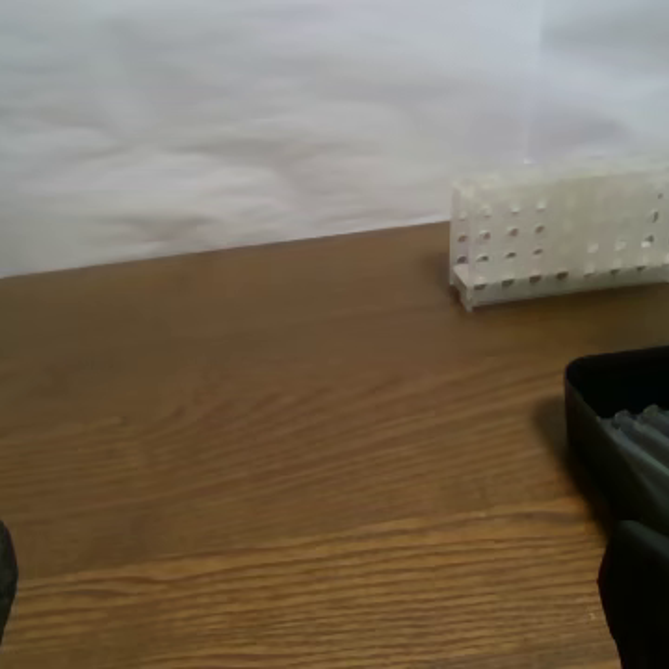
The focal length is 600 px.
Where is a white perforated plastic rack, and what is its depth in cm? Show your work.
Location: (565, 229)
Edge pixels: (566, 164), (582, 288)
Apparent size = sqrt((582 - 566)^2 + (288 - 164)^2) = 125 px
Physical size ≈ 9.7 cm
Distance = focal length * physical size / apparent size = 600 * 9.7 / 125 = 46.6 cm
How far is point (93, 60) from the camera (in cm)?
53.3
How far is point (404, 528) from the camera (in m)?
0.30
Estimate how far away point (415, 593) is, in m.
0.27
